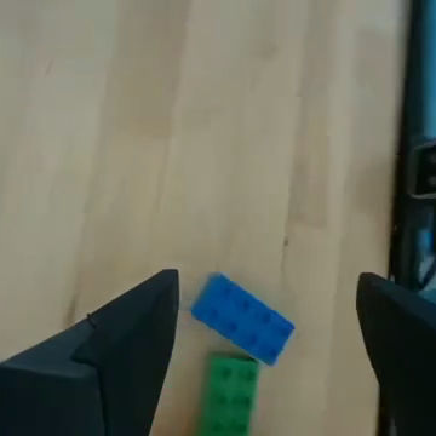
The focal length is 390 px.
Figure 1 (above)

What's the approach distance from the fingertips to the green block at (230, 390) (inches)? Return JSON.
{"value_in": 4.3}
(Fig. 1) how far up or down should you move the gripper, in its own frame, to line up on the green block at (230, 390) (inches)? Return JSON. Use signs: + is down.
{"down_in": 5.4}
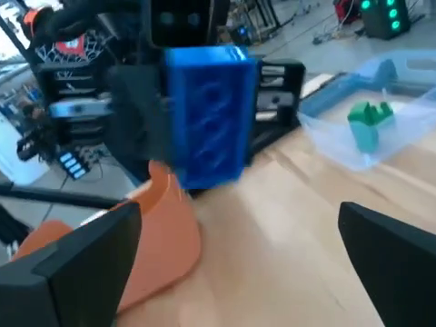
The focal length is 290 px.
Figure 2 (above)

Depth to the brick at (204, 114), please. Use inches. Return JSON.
{"value_in": 5.1}
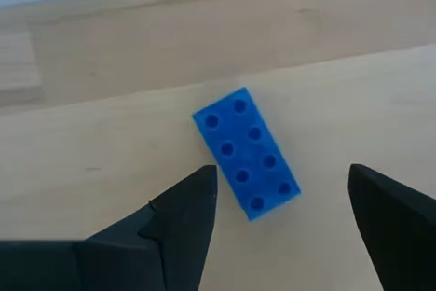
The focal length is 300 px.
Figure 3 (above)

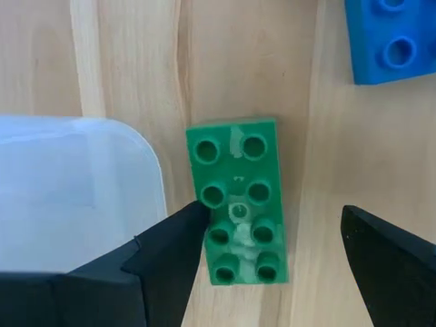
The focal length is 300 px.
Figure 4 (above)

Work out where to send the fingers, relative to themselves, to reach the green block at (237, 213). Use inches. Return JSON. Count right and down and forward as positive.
{"right_in": -0.5, "down_in": -0.1, "forward_in": 0.0}
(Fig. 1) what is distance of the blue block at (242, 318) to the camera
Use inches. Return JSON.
{"value_in": 10.5}
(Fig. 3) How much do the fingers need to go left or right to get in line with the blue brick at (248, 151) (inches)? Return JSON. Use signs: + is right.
{"right_in": -0.5}
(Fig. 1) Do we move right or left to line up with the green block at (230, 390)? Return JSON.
{"value": "left"}
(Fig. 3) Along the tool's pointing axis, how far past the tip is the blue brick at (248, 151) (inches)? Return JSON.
{"value_in": 2.0}
